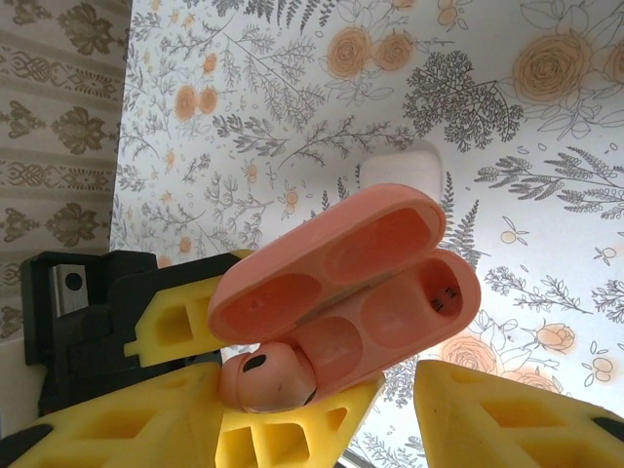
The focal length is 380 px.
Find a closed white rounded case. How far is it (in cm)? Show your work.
Position in the image: (400, 168)
Edges: (362, 164), (442, 178)
Size in pixels = √((442 - 362)² + (178 - 164)²) = 81 px
Physical size ≈ 6.1 cm
Depth = focal length · physical size / size in pixels = 380 · 6.1 / 81 = 28.6 cm
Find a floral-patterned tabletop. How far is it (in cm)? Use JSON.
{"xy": [546, 127], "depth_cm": 22.8}
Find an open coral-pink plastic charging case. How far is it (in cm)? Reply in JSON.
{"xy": [390, 283], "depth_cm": 9.1}
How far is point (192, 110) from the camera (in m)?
0.428
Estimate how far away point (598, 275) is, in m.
0.215
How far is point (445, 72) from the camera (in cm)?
26.2
